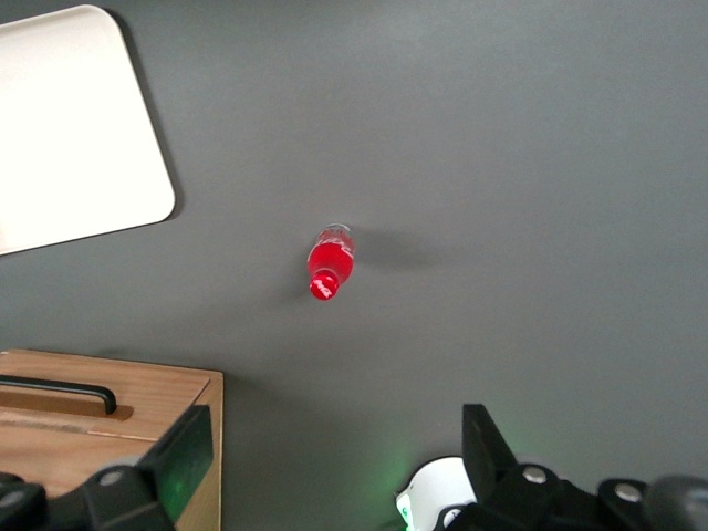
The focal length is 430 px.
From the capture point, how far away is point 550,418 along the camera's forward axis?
0.665m

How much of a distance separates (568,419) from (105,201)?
751mm

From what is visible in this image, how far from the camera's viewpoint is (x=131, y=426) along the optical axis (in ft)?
1.657

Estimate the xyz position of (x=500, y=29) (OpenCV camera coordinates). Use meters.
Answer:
(0.171, -0.286, 0.510)

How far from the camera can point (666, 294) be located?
0.607m

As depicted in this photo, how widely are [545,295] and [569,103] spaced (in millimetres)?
259

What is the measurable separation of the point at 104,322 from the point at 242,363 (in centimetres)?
20.9

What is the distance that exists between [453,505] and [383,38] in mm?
650

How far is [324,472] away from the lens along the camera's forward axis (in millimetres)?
694

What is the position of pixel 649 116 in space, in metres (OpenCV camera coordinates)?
(0.371, -0.191, 0.539)

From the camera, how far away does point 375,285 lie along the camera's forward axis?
0.603 meters

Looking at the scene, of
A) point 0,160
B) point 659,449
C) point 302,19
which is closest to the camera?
point 302,19

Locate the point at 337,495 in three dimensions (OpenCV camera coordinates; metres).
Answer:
(-0.035, 0.382, 0.707)

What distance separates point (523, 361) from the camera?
2.087 feet

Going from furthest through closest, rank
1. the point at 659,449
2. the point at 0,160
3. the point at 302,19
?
the point at 659,449 > the point at 0,160 > the point at 302,19

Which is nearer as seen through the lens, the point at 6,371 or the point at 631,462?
the point at 6,371

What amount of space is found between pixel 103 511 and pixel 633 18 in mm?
667

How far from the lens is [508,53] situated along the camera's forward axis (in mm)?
518

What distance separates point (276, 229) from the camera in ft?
1.902

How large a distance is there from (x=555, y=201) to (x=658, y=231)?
15.4cm

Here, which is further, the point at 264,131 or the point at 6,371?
the point at 6,371

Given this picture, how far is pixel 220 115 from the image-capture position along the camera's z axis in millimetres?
539

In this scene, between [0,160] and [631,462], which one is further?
[631,462]
